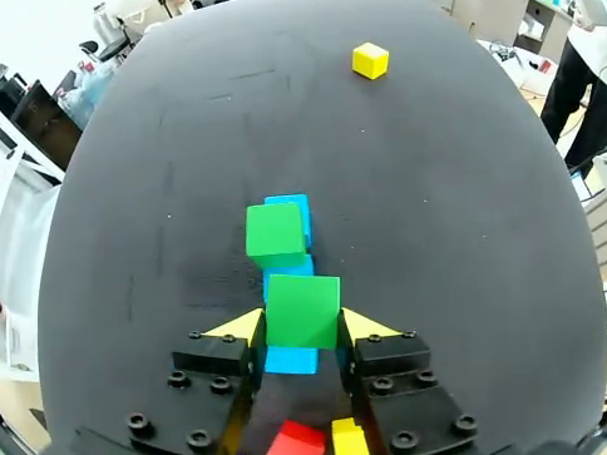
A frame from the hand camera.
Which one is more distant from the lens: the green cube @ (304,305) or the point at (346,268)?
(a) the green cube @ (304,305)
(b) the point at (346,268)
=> (b)
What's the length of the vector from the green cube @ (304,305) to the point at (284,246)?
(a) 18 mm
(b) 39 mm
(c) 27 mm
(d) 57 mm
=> (b)
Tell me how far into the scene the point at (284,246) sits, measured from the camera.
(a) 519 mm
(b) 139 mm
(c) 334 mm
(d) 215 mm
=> (b)
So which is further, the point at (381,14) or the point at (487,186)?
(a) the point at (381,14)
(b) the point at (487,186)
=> (a)
